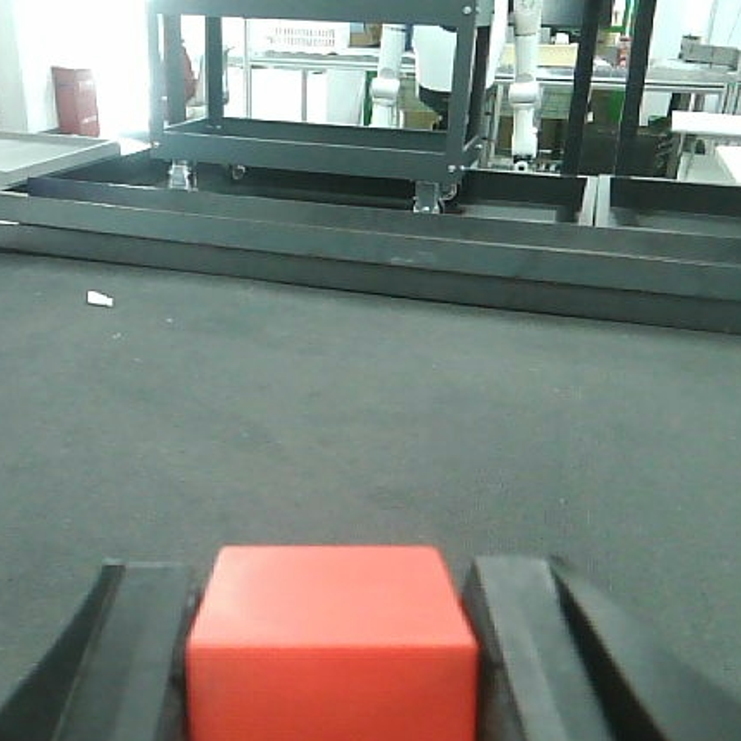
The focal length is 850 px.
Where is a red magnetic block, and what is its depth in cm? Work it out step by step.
Position in the image: (331, 653)
Opposite edges: (188, 686), (474, 686)
Size in pixels = 474 - 188 = 286 px
Physical size: about 3.2 cm
Distance = focal length * physical size / size in pixels = 850 * 3.2 / 286 = 9.5 cm
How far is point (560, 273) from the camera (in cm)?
101.0
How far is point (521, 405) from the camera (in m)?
0.81
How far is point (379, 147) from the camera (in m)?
1.94
